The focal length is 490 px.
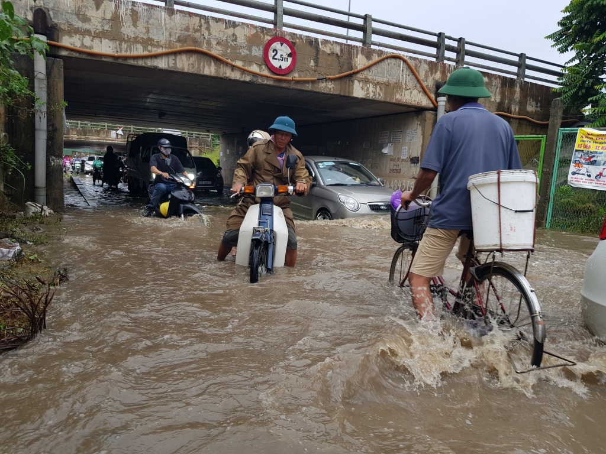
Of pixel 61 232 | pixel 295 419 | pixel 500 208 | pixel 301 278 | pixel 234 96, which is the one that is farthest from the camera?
pixel 234 96

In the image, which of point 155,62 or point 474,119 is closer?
point 474,119

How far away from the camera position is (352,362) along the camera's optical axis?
2.95m

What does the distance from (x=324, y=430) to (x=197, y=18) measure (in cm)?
942

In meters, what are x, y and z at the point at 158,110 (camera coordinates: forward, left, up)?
(18.72, 5.57, 4.48)

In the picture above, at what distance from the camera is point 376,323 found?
12.3 feet

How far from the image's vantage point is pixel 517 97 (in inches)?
550

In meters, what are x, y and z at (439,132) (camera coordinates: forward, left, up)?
(3.13, -0.88, 0.61)

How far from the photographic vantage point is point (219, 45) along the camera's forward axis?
1008 cm

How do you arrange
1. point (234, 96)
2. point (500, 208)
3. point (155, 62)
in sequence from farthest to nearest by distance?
point (234, 96), point (155, 62), point (500, 208)

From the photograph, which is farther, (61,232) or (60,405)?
(61,232)

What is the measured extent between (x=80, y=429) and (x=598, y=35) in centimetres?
1424

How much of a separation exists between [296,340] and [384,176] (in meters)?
11.2

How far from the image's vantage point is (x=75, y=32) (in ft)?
29.4

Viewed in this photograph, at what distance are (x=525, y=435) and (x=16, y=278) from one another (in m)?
3.91

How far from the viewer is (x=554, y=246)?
26.6ft

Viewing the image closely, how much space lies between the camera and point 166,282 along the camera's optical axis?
16.0ft

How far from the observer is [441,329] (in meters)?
3.22

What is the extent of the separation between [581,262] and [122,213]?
924 centimetres

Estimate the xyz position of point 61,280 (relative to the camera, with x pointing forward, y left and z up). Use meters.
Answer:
(4.57, 2.27, -0.50)

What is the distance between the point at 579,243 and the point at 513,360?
6733 mm

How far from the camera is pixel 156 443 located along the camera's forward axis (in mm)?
2121

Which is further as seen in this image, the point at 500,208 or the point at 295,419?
the point at 500,208
